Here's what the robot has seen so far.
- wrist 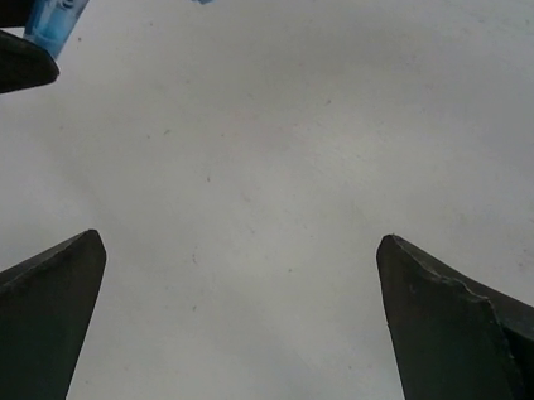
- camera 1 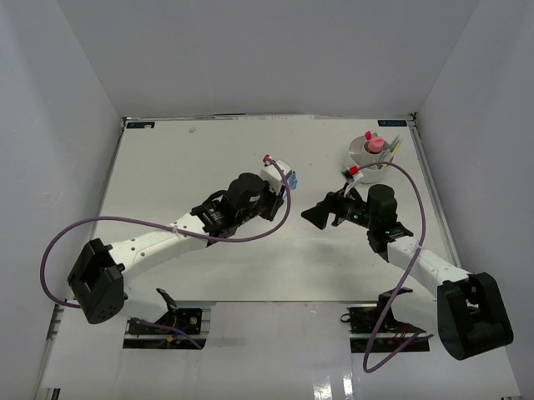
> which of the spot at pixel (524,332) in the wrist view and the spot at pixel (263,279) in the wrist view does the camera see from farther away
I'd go with the spot at pixel (263,279) in the wrist view.
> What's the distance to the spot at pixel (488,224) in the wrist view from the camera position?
It's about 9.8 inches away.
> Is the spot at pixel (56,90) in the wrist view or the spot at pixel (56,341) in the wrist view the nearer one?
The spot at pixel (56,341) in the wrist view, I think.
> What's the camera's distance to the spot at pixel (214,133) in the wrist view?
Its depth is about 14.4 inches.
